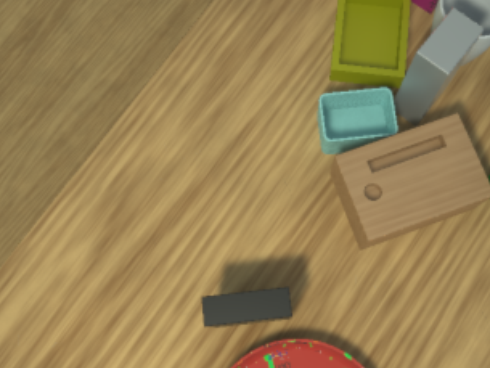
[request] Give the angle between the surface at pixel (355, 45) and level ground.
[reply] About 0 degrees
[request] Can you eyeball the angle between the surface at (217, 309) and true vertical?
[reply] About 90 degrees
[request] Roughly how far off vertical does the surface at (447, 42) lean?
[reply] About 90 degrees
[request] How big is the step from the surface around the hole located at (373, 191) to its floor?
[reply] About 0.010 meters
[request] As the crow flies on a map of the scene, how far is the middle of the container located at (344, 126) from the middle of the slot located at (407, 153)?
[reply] About 0.056 meters
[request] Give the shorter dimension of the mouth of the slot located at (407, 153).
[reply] About 0.011 meters
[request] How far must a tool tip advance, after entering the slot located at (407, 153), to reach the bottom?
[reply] About 0.011 meters
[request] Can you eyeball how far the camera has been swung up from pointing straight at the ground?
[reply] About 16 degrees
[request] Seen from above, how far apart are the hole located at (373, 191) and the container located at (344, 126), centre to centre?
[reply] About 0.075 meters
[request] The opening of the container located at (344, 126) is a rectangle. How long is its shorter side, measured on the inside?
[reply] About 0.041 meters
